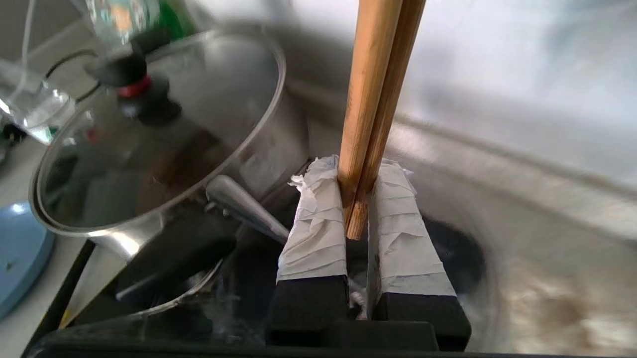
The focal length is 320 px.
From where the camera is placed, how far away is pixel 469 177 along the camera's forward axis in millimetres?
319

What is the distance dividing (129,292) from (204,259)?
1.73 inches

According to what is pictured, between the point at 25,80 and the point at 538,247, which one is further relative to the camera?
the point at 25,80

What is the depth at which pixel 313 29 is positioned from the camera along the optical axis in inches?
13.58

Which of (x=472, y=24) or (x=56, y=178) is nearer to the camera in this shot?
(x=472, y=24)

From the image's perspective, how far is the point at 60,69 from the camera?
75.5cm

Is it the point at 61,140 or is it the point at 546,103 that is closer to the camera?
the point at 546,103

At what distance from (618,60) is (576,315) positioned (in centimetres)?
17.2

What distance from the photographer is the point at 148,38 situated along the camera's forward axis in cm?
43.0

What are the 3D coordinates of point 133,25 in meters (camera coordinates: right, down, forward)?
(-0.264, -0.224, 0.456)

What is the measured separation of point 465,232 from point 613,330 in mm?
113

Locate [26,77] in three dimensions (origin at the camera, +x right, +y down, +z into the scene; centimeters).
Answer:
(-34.3, -12.4, 37.5)

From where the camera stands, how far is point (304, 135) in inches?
13.78

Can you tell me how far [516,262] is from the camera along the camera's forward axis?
262 mm

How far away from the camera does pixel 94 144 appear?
1.072 ft

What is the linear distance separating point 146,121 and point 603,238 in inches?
15.54

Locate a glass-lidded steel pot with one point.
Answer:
(164,134)

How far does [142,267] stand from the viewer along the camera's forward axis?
0.194 meters
